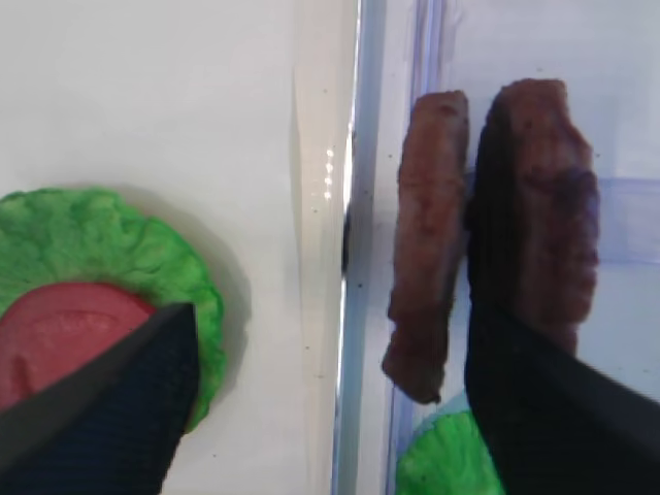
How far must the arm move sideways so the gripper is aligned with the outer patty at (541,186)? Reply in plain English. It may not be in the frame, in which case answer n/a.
For the outer patty at (541,186): 4.6 cm right.
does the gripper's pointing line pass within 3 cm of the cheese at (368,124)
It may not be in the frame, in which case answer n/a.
n/a
